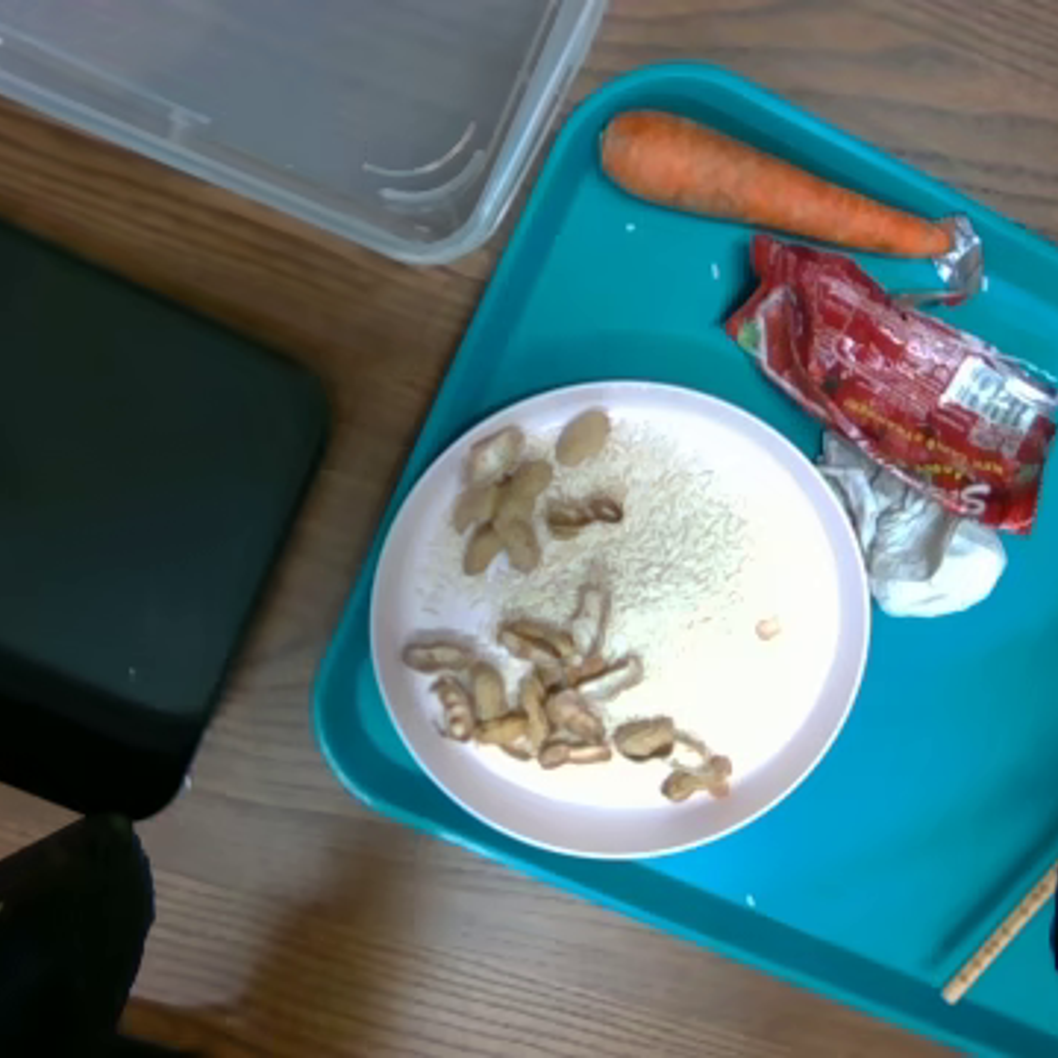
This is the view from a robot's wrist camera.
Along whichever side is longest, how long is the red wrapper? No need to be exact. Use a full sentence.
The longest measurement of the red wrapper is around 0.12 metres.
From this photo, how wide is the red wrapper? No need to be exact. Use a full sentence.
The true width of the red wrapper is 0.05 metres.
